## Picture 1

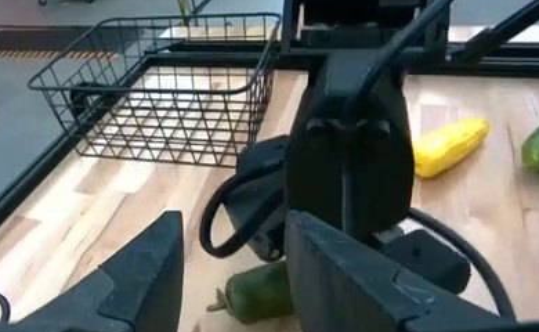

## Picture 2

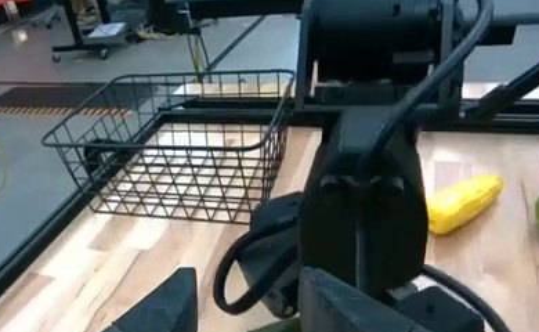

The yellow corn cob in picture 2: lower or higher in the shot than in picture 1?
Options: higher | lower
lower
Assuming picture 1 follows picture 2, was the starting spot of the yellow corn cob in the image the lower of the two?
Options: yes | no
yes
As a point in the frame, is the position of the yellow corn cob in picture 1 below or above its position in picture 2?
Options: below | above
above
